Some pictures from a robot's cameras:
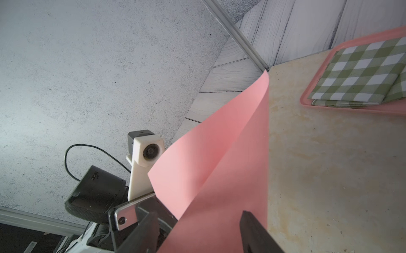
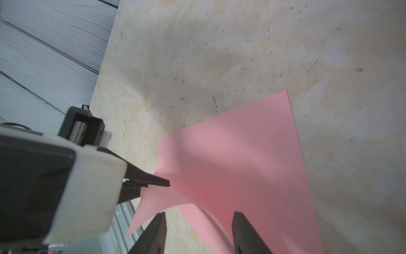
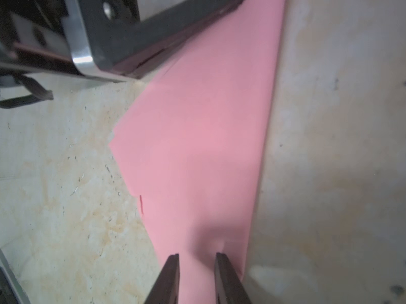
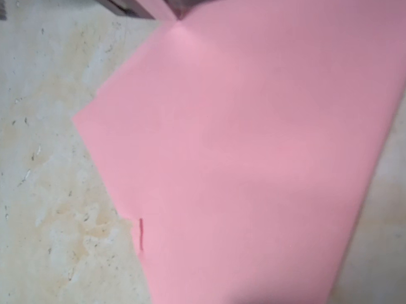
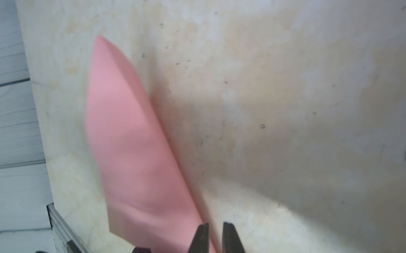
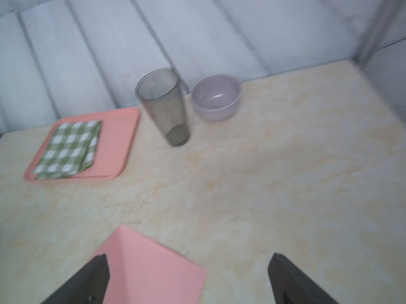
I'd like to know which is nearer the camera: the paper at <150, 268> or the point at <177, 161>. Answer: The paper at <150, 268>.
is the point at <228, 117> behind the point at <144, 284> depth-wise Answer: Yes.
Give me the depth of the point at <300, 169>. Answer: 32 centimeters.
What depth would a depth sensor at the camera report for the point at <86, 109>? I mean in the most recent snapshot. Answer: 56 centimeters.
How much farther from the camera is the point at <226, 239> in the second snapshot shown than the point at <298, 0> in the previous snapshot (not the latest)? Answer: 6 centimeters.
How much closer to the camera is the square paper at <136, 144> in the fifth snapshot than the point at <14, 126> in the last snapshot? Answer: 42 centimeters.
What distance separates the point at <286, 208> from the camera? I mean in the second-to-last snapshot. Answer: 10 centimeters.
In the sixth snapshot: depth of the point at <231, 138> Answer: 38 centimeters.
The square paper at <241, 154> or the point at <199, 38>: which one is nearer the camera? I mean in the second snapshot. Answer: The square paper at <241, 154>.
